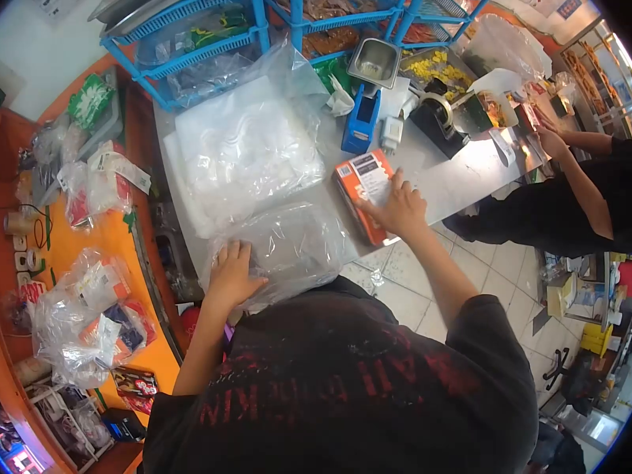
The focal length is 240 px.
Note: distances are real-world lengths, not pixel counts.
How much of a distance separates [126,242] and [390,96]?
0.769m

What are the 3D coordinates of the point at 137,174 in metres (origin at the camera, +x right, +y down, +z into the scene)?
(-0.466, -0.167, 0.498)

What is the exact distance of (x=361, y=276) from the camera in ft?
4.319

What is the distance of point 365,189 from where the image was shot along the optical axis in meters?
0.462

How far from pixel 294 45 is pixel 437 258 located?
19.74 inches

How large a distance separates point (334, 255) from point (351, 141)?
236 millimetres

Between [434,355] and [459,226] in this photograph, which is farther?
[459,226]

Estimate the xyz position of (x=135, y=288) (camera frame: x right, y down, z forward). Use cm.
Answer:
(-44.8, 12.9, 47.7)

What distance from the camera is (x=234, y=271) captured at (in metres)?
0.403

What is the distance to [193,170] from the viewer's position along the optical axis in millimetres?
457

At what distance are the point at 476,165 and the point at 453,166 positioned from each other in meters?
0.084

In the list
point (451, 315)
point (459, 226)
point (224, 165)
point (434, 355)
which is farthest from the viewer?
point (459, 226)

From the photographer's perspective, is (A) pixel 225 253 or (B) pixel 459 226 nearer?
(A) pixel 225 253

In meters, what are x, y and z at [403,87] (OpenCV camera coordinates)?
(0.238, -0.393, 0.522)

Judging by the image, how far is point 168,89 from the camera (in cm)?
43.4

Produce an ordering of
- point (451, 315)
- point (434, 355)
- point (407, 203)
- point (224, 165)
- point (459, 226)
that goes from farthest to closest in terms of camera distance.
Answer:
point (459, 226) > point (224, 165) > point (407, 203) > point (451, 315) > point (434, 355)

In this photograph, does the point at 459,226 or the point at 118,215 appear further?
the point at 459,226

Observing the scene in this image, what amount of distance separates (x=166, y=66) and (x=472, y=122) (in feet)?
2.639

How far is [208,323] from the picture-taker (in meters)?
0.336

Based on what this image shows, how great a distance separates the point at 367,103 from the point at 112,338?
0.807 meters

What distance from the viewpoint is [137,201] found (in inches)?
20.15

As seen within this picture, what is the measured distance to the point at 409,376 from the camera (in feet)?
0.563

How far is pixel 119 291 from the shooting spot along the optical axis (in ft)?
1.426
